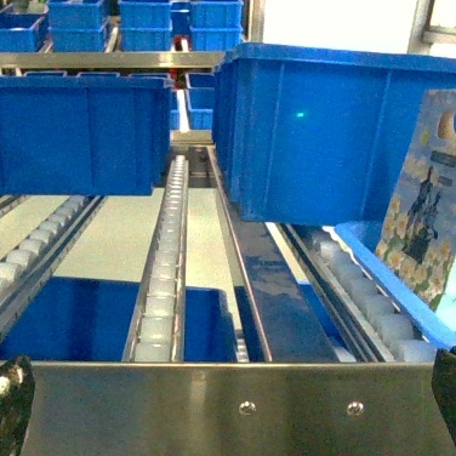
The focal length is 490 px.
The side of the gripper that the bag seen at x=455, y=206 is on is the right.
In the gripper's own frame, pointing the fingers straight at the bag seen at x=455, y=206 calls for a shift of 16.4 cm right and 6.5 cm down.
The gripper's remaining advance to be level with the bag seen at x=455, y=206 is 21.9 cm.
